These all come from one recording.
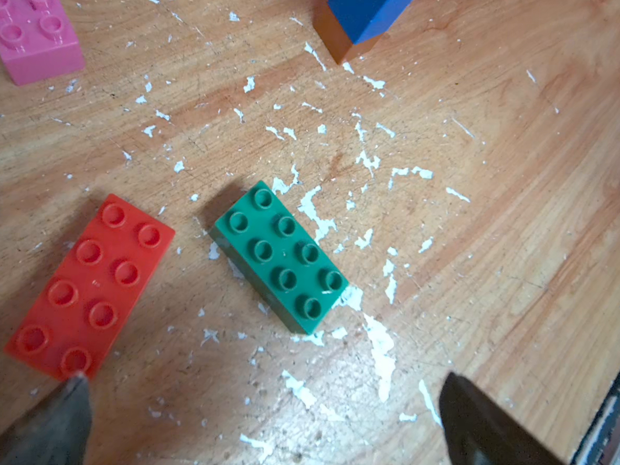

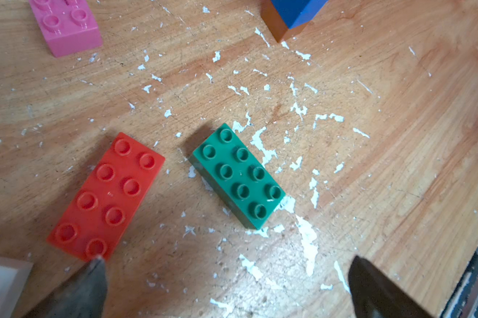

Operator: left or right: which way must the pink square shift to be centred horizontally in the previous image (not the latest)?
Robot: right
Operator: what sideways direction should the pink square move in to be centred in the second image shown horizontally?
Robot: right
